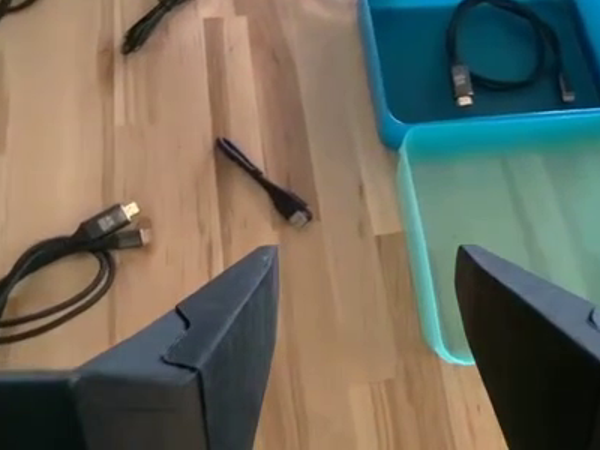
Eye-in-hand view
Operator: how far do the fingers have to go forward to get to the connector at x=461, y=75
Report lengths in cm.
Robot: Approximately 38.6 cm.
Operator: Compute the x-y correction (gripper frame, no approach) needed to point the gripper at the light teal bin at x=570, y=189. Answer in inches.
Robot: You'd move 8.7 in to the right and 4.5 in down.
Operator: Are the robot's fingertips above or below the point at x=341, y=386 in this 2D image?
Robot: In the 2D image, the robot's fingertips are above the point at x=341, y=386.
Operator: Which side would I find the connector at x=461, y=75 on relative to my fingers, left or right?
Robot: Right for the connector at x=461, y=75.
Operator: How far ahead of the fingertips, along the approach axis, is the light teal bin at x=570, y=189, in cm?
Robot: Something like 33.6 cm.
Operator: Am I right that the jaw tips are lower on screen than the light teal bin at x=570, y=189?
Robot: Yes.
